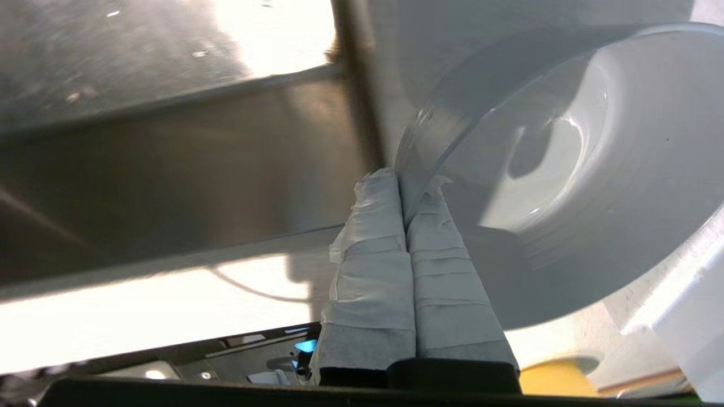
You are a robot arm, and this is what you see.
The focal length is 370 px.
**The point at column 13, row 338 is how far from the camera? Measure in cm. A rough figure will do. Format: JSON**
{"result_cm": 28}

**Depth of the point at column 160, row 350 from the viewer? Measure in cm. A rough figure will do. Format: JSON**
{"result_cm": 33}

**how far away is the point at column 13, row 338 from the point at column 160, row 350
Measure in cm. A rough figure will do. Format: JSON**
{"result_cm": 10}

